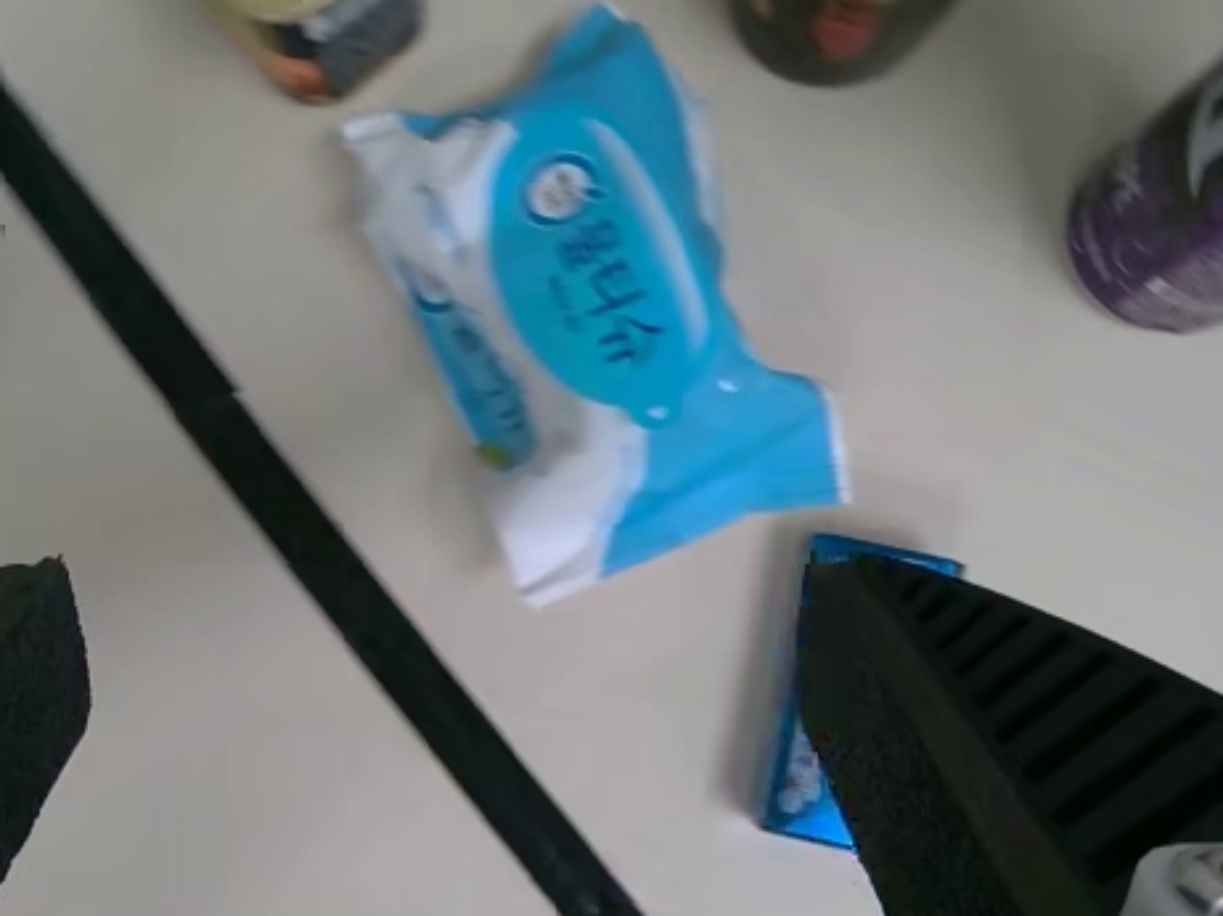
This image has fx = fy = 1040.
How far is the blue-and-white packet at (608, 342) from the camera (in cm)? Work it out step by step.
True size: about 12.1 cm
Endpoints: (506, 99), (691, 538)
Size in pixels = sqrt((691 - 506)^2 + (538 - 99)^2) = 476 px
Depth = focal length * true size / size in pixels = 1040 * 12.1 / 476 = 26.4 cm
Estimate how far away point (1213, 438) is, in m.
0.285
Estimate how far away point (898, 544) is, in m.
0.285
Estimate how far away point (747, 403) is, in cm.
26.1
